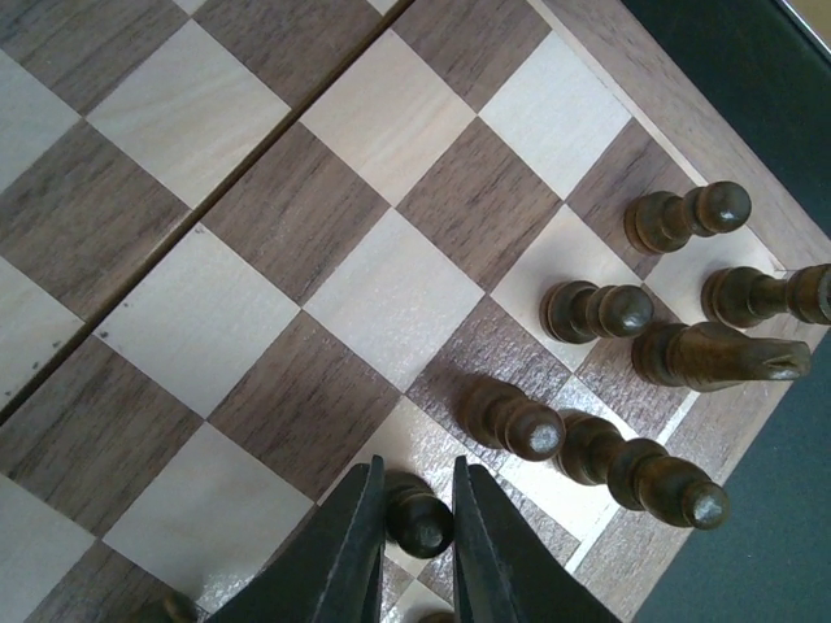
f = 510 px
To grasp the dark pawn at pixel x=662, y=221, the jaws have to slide right.
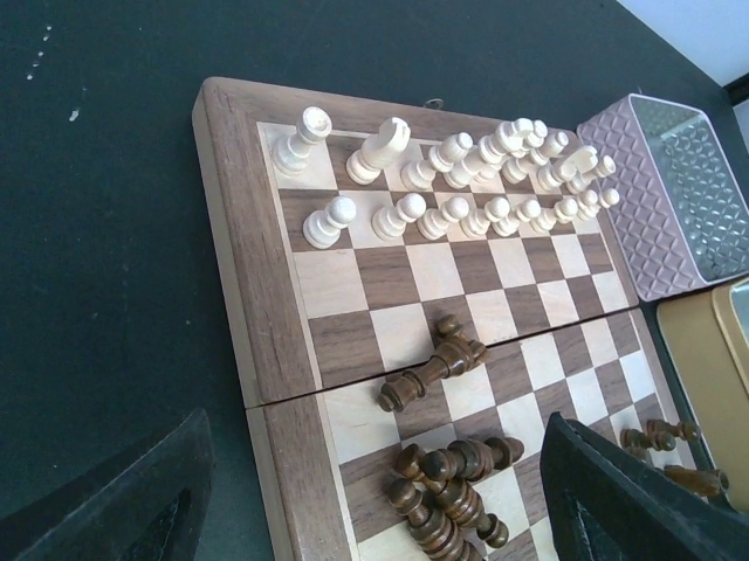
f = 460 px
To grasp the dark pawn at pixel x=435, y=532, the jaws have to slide right.
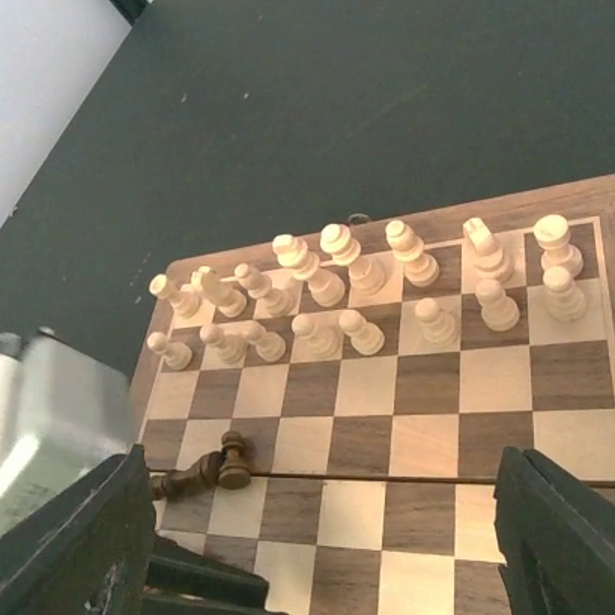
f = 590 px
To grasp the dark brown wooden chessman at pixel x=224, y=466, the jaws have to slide left.
